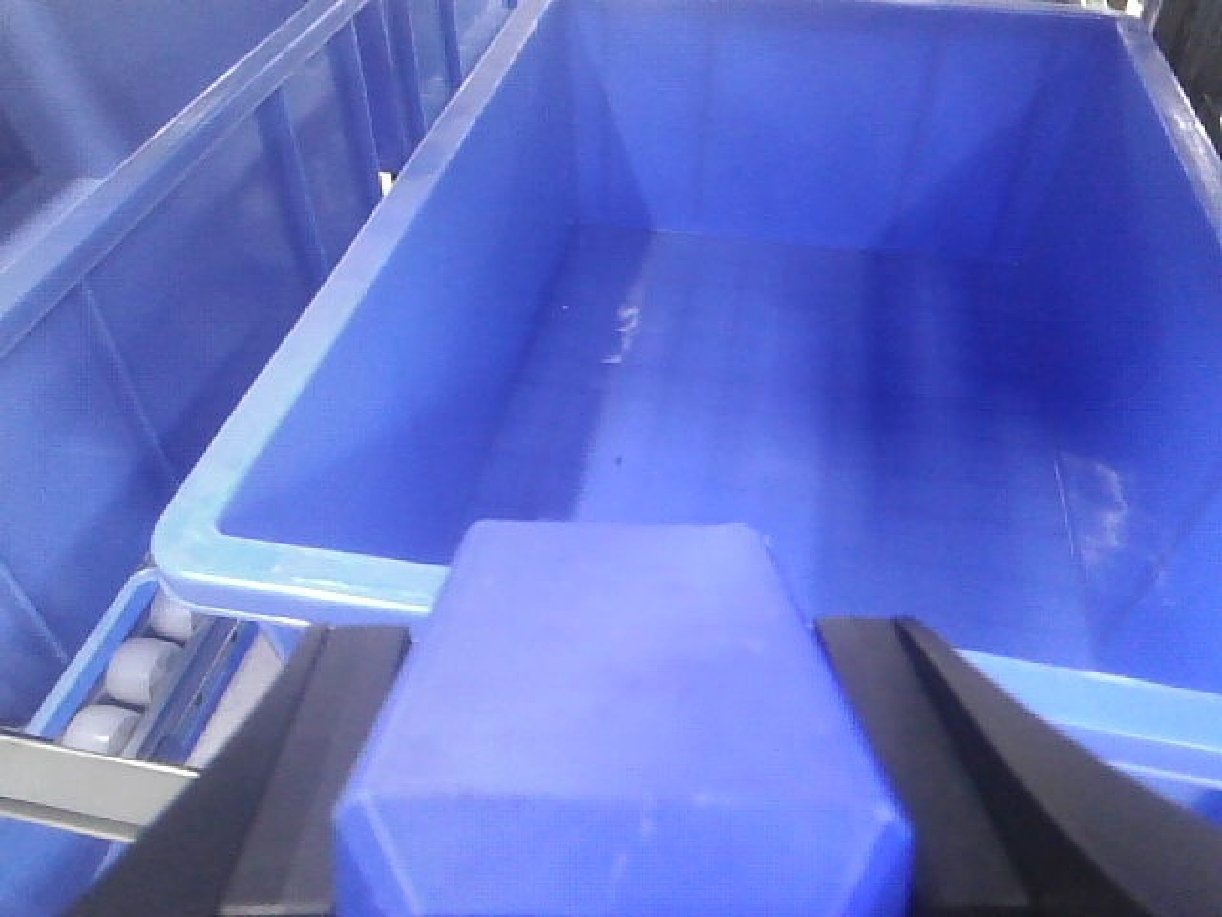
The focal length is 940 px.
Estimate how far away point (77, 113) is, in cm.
72.3
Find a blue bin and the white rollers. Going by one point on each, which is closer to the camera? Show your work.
Blue bin: pixel (289, 556), depth: about 27.2 cm
White rollers: pixel (125, 667), depth: about 44.0 cm
Depths: 27.2 < 44.0
Closer: blue bin
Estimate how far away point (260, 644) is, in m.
0.42
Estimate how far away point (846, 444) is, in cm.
52.9
